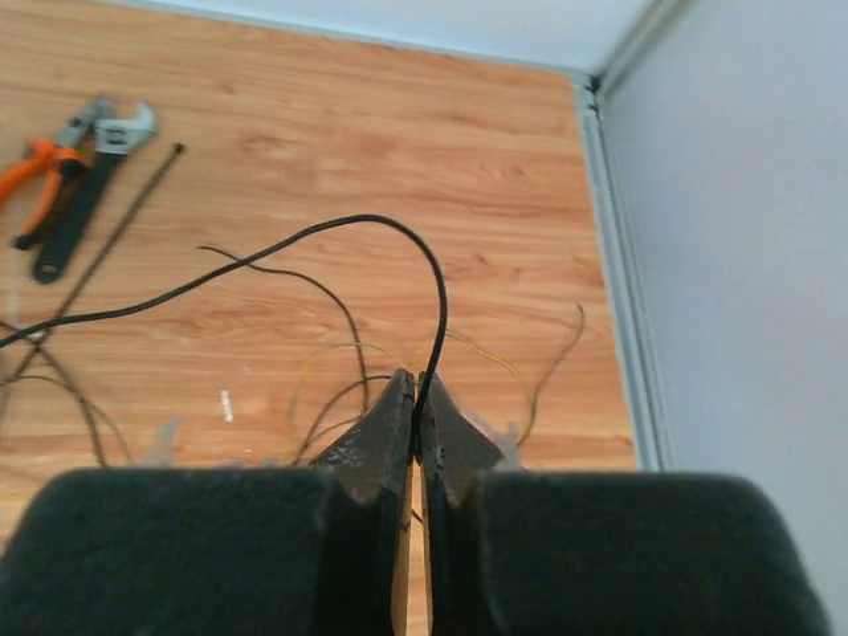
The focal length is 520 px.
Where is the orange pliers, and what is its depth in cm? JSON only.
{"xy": [57, 158], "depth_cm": 43.6}
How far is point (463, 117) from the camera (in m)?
0.579
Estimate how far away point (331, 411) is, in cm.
44.2
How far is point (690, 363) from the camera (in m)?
0.523
